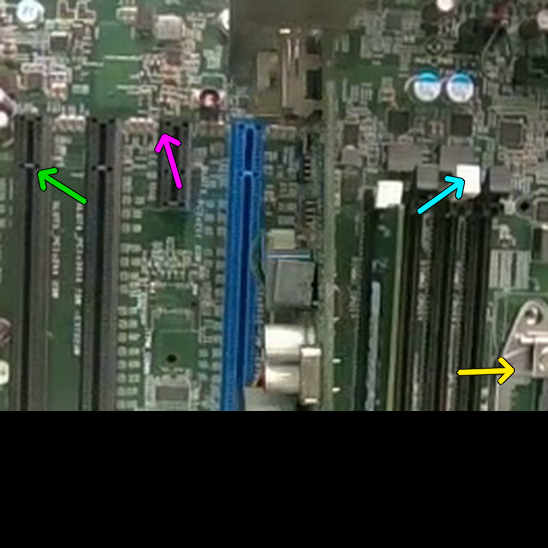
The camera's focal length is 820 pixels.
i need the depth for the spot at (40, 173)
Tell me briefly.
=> Estimated at 232 millimeters.
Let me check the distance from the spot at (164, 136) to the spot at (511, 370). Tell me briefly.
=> Roughly 123 millimeters in a straight line.
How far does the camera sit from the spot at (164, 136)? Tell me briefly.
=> Somewhere near 230 millimeters.
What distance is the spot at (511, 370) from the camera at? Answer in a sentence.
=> It's about 244 millimeters away.
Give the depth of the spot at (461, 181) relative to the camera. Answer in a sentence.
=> It's about 226 millimeters away.
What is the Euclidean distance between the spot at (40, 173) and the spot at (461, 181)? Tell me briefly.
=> Estimated: 118 millimeters.
